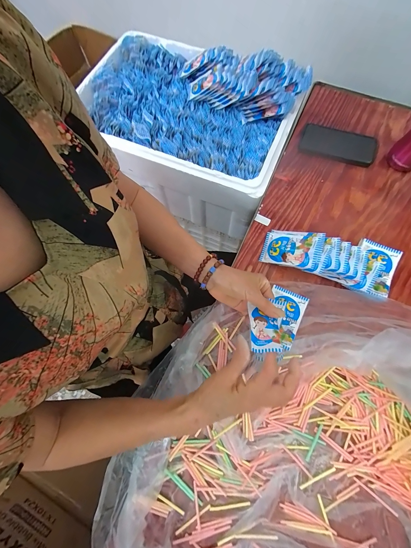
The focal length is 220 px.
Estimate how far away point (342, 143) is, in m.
0.52
